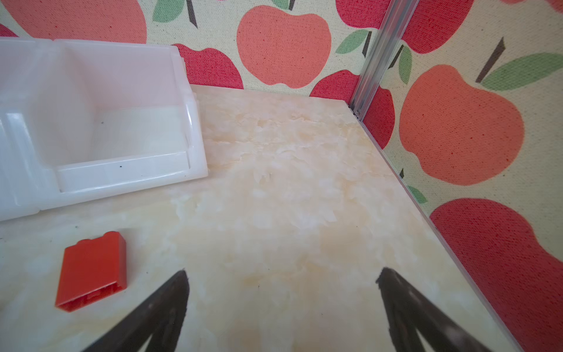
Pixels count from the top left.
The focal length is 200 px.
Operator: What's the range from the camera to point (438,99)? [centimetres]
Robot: 30.4 centimetres
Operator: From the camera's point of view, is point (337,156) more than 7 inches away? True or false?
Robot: True
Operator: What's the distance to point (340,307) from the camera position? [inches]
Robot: 6.4 inches
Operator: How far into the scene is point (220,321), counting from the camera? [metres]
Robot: 0.142 metres
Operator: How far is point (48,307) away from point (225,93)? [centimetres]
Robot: 32.1 centimetres
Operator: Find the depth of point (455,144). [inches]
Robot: 11.0 inches
